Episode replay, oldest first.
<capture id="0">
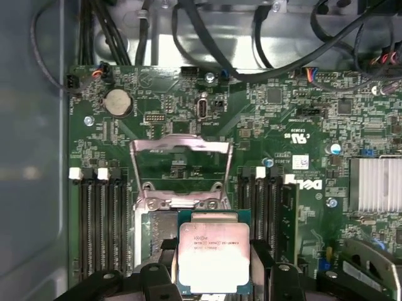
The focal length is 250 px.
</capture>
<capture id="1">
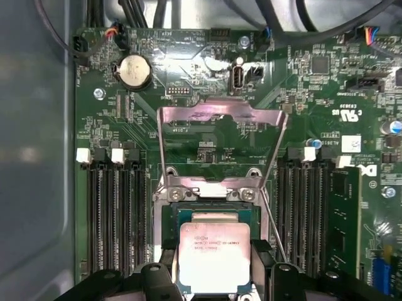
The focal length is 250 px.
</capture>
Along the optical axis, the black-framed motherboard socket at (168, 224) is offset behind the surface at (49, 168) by 24 millimetres.
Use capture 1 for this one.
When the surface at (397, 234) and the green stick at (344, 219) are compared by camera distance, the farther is the surface at (397, 234).
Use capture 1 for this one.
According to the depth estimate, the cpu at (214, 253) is 146 millimetres from the camera.
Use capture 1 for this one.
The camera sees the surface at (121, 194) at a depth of 163 millimetres.
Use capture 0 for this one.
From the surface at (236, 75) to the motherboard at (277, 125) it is 54 millimetres.
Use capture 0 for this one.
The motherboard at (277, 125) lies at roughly 201 millimetres from the camera.
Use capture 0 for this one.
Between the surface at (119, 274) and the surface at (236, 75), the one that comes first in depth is the surface at (119, 274).
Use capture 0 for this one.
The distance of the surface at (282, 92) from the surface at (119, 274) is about 172 millimetres.
